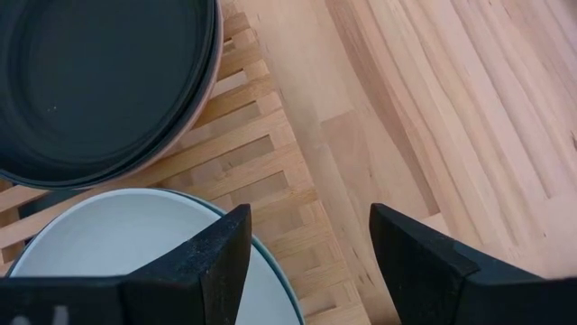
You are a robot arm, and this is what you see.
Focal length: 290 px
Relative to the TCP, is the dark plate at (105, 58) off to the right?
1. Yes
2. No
2
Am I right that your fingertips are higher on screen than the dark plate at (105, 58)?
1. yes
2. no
2
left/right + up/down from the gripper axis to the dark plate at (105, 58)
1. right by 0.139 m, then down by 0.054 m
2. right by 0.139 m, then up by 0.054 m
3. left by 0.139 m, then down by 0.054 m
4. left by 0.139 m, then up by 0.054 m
4
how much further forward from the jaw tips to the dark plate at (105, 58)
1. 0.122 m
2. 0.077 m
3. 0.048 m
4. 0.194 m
1
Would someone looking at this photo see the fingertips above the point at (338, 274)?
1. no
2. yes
2
